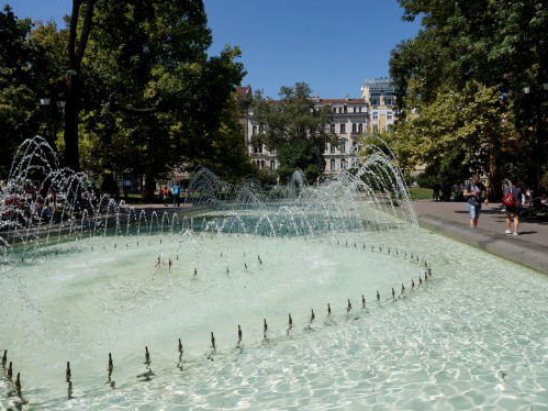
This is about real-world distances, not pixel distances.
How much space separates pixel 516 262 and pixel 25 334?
9.71 meters

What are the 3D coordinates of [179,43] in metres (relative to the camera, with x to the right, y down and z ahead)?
(-6.31, -10.83, 27.78)

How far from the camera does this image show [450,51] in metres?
15.4

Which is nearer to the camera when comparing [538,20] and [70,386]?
[70,386]

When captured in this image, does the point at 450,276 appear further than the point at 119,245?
No

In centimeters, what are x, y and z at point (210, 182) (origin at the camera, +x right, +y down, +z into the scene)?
(-621, -220, 4047)

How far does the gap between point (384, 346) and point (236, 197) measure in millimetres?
37081

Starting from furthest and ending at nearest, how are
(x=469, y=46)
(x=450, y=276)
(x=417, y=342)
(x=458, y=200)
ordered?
(x=458, y=200) > (x=469, y=46) > (x=450, y=276) > (x=417, y=342)

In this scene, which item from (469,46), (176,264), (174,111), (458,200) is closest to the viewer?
(176,264)

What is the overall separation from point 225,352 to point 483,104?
24.4m

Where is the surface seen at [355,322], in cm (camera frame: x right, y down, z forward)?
(119, 172, 603)

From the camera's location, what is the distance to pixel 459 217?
19814 millimetres

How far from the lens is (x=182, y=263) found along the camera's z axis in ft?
35.1

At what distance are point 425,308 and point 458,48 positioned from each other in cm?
1124

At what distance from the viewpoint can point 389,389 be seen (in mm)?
4082

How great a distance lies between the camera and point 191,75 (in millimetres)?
20435

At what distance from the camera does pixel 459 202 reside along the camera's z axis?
3360 centimetres

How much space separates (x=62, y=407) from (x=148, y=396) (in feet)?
2.59

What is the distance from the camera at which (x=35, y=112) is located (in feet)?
89.6

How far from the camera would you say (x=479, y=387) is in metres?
4.04

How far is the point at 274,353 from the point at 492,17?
1385 centimetres

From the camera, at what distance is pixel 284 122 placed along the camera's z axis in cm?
6281

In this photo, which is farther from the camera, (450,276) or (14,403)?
(450,276)
